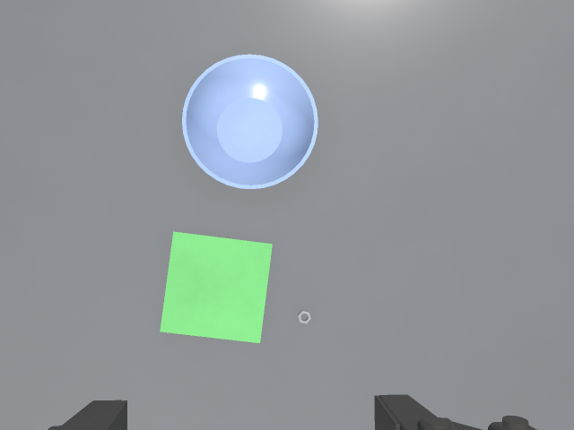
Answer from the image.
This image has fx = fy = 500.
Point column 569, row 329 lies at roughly 43.6cm from the camera.
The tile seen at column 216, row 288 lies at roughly 40.5cm from the camera.
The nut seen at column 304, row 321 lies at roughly 41.0cm from the camera.
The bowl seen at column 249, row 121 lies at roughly 41.3cm from the camera.
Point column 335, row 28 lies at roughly 42.7cm from the camera.
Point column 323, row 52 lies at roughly 42.5cm from the camera.
